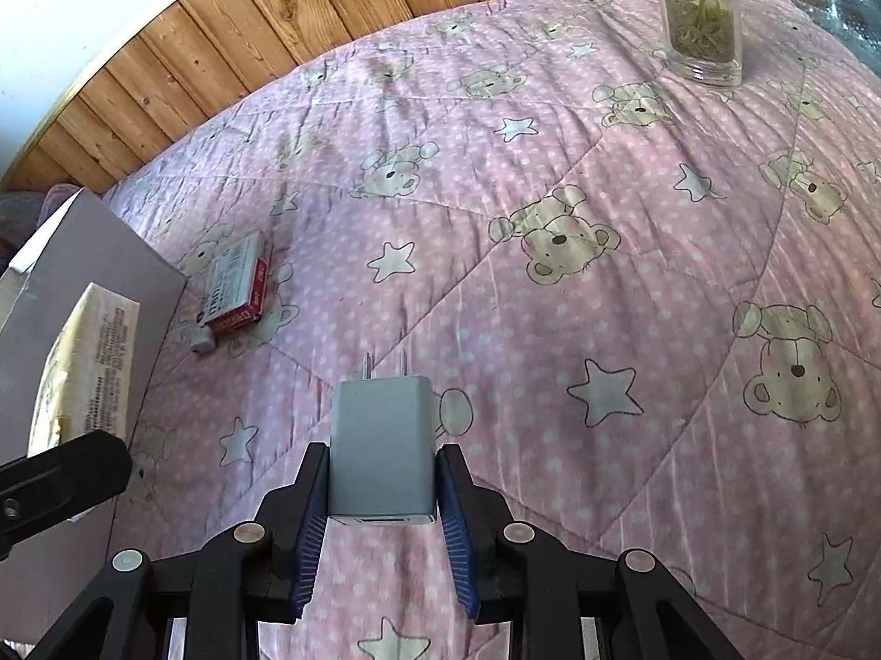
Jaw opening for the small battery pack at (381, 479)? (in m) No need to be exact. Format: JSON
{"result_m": 0.03}
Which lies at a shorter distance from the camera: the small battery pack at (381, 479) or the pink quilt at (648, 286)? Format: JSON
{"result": "small battery pack"}
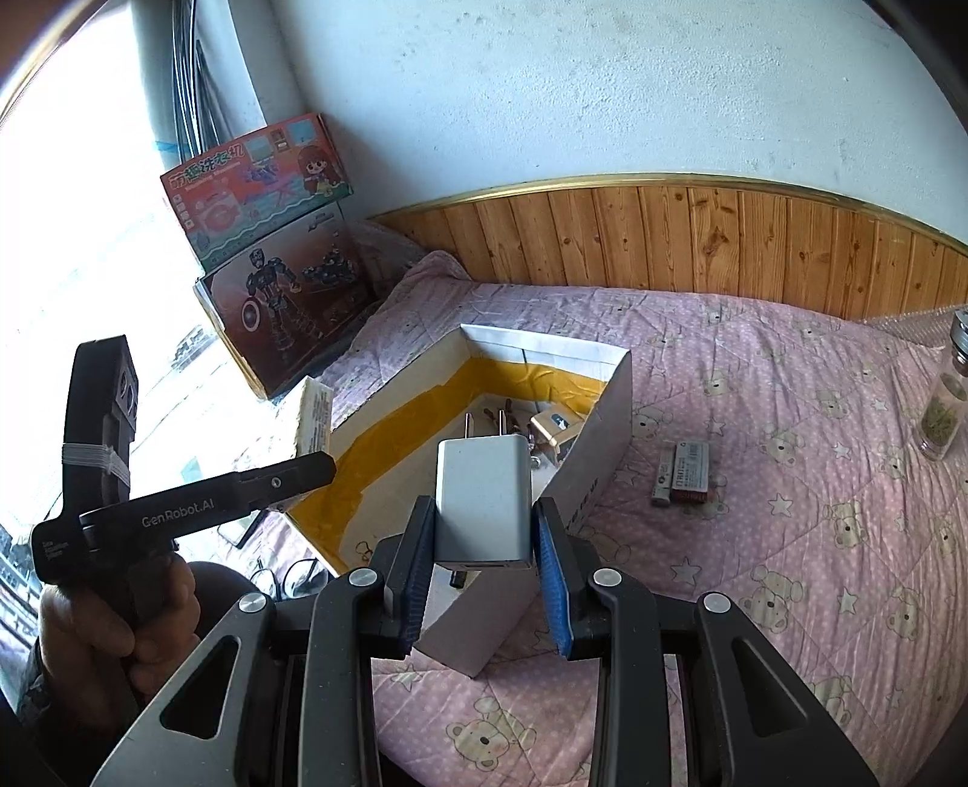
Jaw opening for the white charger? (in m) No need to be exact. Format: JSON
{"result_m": 0.03}
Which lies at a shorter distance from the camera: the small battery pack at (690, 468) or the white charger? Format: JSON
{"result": "white charger"}
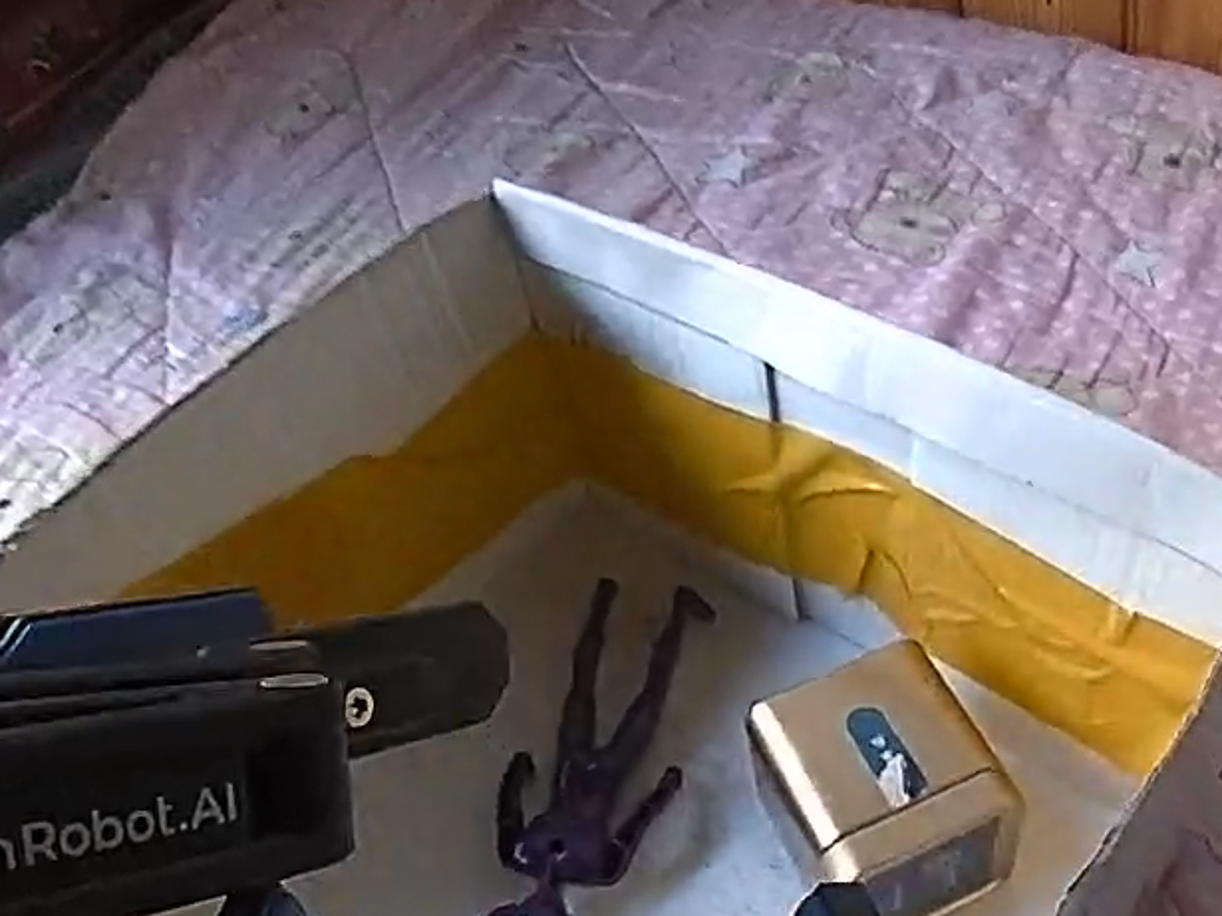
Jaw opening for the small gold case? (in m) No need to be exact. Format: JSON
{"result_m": 0.05}
